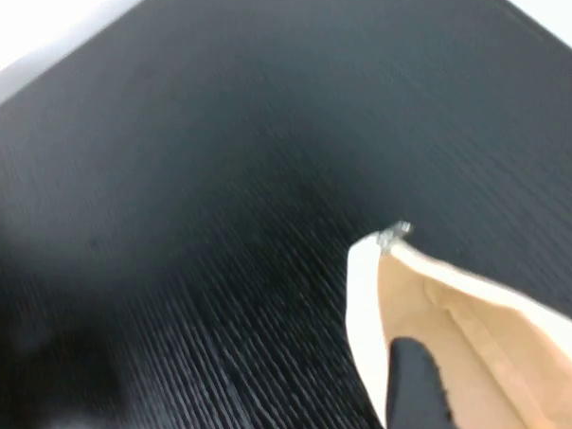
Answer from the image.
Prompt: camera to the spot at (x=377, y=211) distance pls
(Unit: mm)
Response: 378 mm

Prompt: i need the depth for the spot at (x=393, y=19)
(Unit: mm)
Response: 448 mm

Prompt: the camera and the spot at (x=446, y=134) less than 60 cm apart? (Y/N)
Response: Y

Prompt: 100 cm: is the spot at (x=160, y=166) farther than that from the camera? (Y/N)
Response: N

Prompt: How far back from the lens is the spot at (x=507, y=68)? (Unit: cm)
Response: 39.6 cm

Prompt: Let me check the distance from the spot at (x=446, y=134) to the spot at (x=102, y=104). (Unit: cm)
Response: 29.8 cm

